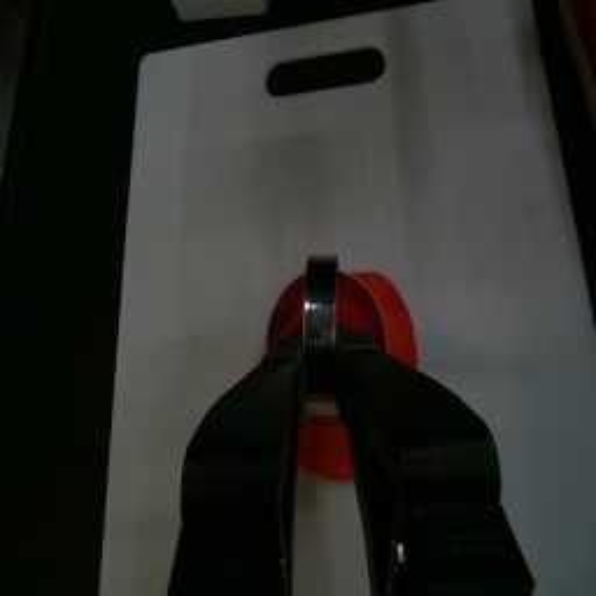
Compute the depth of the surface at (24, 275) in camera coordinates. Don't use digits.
Twenty-five centimetres.
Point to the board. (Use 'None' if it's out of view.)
(210, 236)
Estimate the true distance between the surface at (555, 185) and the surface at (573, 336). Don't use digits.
Six centimetres.
